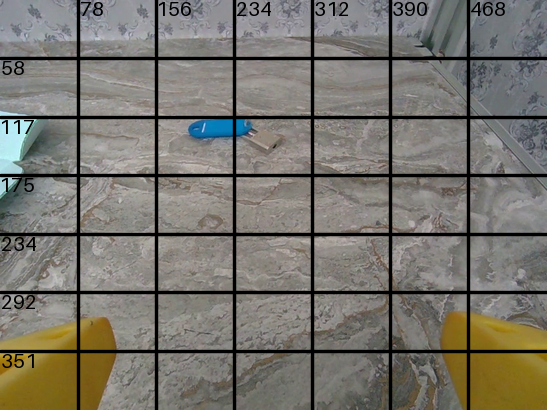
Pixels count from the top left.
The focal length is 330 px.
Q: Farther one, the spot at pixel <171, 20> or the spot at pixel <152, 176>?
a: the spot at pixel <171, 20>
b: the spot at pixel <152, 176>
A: a
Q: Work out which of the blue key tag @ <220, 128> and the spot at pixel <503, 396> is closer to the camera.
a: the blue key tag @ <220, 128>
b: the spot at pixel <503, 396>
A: b
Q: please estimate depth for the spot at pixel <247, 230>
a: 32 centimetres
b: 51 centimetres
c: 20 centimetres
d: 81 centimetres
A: c
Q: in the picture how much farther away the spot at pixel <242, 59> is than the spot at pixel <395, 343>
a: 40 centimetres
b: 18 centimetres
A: b
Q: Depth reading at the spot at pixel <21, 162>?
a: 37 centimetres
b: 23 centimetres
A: b
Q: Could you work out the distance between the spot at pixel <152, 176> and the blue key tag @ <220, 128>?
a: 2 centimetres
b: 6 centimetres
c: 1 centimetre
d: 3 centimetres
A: b
